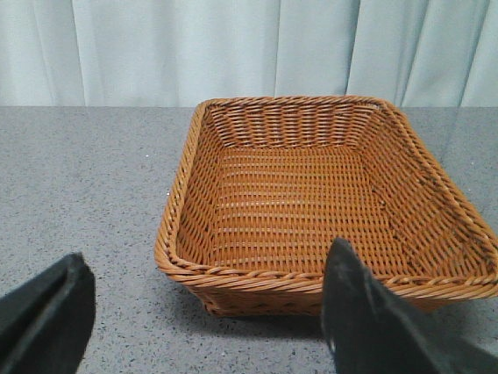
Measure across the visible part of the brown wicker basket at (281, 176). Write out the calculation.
Physical span ≈ 24.1 cm
Opposite edges: (165, 208), (468, 202)
Span in the image = √((468 − 165)² + (208 − 202)²) = 303 px
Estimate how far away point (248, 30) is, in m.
0.65
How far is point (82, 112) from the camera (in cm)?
70.4
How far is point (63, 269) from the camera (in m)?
0.09
